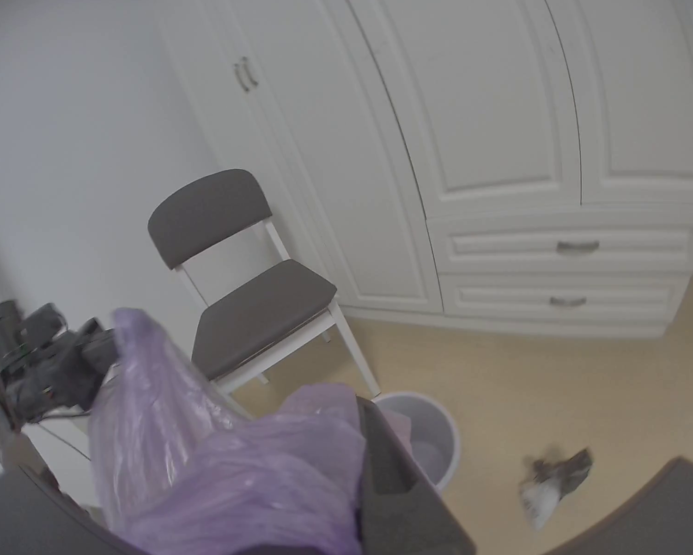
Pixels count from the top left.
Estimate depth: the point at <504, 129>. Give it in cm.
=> 40.8
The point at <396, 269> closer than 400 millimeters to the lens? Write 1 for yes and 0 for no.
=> 0
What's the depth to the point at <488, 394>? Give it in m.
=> 0.595
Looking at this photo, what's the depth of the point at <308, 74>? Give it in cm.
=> 52.3
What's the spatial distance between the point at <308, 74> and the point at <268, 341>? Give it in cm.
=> 68.5
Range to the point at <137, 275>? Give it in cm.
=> 83.3
